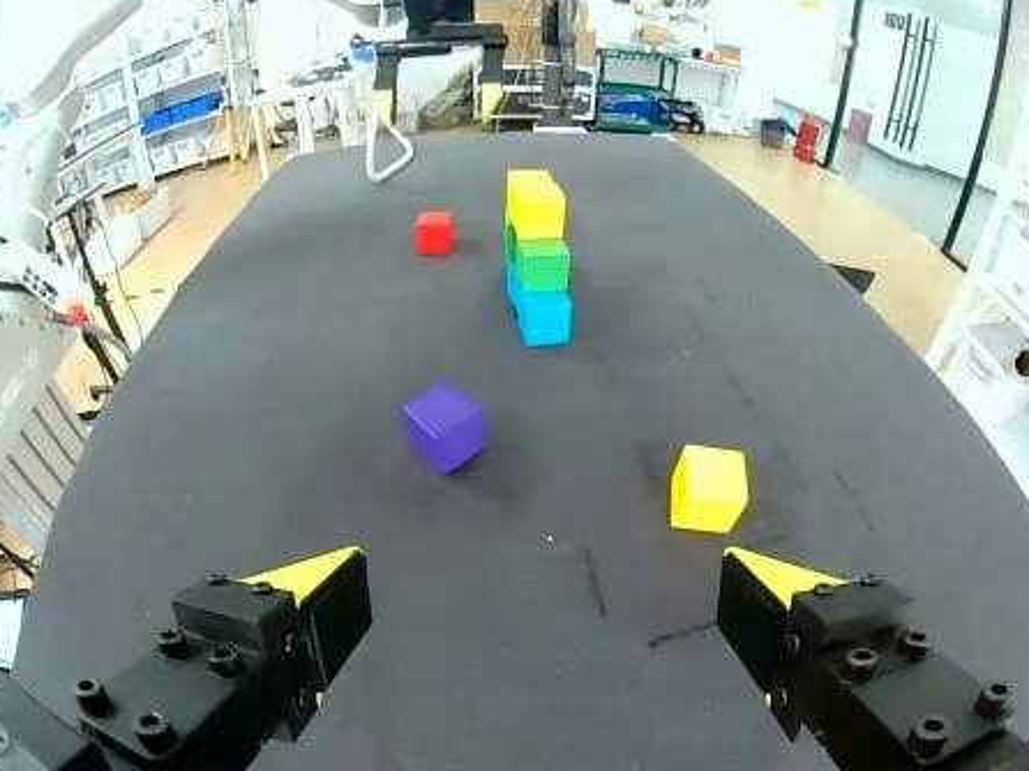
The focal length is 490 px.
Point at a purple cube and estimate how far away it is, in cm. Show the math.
Location: (441, 418)
Edges: (427, 390), (466, 461)
Size in the image = sqrt((466 - 427)**2 + (461 - 390)**2) = 81 px
True size ~ 4.1 cm
Depth = focal length * true size / size in the image = 490 * 4.1 / 81 = 24.8 cm
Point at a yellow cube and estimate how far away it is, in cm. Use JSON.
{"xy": [709, 483], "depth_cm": 20.8}
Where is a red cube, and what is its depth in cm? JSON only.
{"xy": [437, 227], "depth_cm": 40.0}
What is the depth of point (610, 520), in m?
0.23
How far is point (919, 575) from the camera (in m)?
0.20
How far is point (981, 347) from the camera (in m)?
1.02
